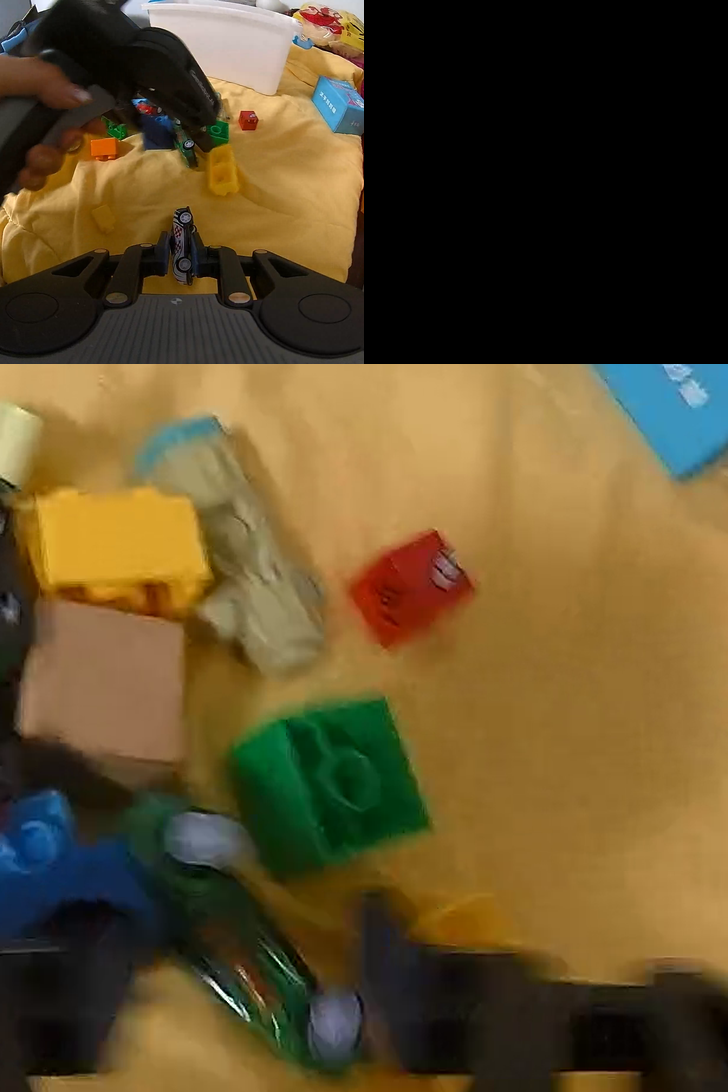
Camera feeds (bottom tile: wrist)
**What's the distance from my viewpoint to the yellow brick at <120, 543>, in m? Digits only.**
0.166

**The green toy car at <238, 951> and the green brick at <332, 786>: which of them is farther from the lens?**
green brick

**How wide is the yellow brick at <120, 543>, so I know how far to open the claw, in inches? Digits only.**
0.9

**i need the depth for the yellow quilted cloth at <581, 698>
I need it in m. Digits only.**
0.233

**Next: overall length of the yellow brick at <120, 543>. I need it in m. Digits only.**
0.036

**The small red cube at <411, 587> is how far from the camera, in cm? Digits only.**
20.8

